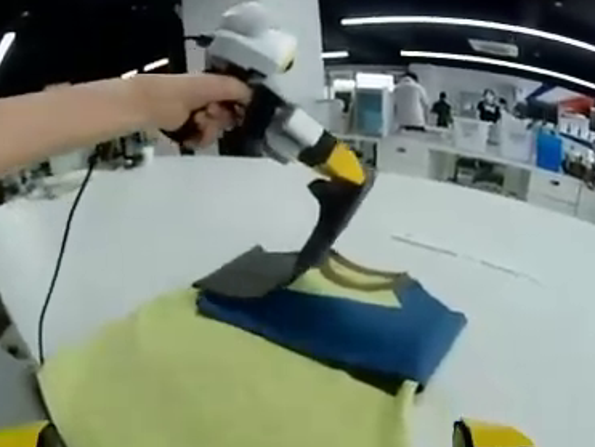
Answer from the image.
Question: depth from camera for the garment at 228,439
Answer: 22.4 cm

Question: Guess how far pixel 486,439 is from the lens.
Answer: 7.6 cm

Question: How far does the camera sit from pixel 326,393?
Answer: 27.5 cm

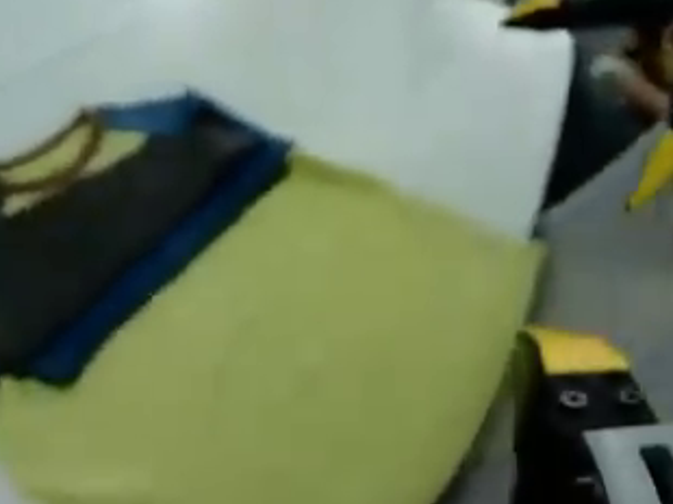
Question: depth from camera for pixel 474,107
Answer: 50.1 cm

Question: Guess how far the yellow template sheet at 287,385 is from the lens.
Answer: 28.1 cm

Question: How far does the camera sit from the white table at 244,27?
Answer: 56.8 cm

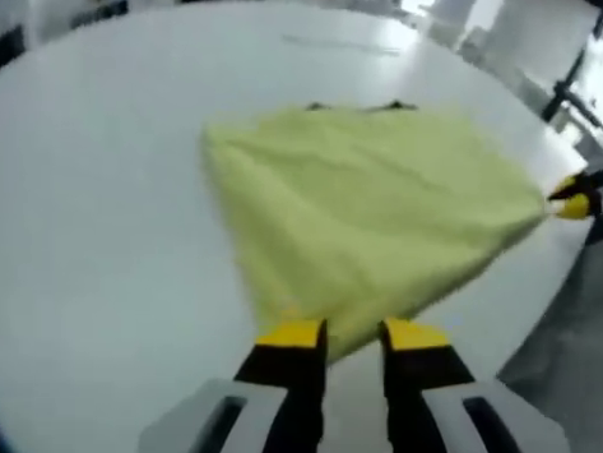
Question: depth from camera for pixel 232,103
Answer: 27.3 cm

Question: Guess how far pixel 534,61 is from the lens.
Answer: 236.3 cm

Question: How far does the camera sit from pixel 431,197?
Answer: 22.7 cm

